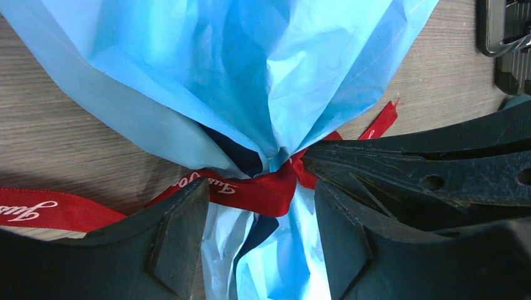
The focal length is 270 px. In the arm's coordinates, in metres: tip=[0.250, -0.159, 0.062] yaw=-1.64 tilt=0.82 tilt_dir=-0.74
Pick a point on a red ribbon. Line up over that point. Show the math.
Red ribbon: pixel (257, 190)
Going straight down, the gripper lands at: (259, 183)
Gap right in the image ≈ -0.010 m
Gap up in the image ≈ 0.003 m
Image right, in the arm's axes = (cos(yaw), sin(yaw)) = (cos(-1.64), sin(-1.64)) = (-0.069, -0.998)
Image up, in the arm's axes = (-sin(yaw), cos(yaw)) = (0.998, -0.069)
Move = gap right × image right + gap up × image up = -0.010 × (-0.069, -0.998) + 0.003 × (0.998, -0.069) = (0.004, 0.010) m
New position = tip + move = (0.250, -0.159) + (0.004, 0.010) = (0.254, -0.149) m
Distance to move = √(0.004² + 0.010²) = 0.011 m
Lined up before moving (within 0.02 m)? 0.011 < 0.02, so yes
